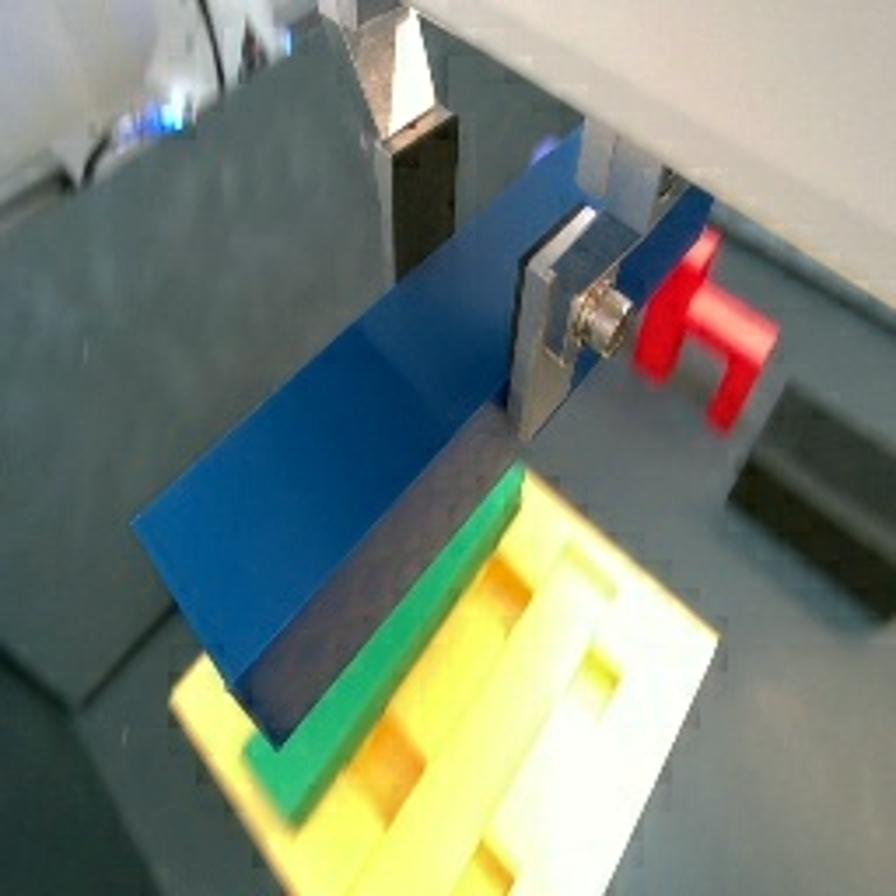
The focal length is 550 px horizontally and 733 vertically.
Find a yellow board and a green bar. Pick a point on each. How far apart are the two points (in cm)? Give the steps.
Yellow board: at (526, 743), depth ≈ 30.5 cm
Green bar: at (299, 771), depth ≈ 27.4 cm
Offset in the image plane ≈ 11.9 cm
Depth offset = 30.5 - 27.4 = 3.1 cm
Distance = sqrt(offset in the image plane^2 + depth offset^2) = sqrt(11.9^2 + 3.1^2) = 12.3 cm
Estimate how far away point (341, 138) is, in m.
0.452
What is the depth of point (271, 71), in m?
0.414
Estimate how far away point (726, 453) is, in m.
0.450
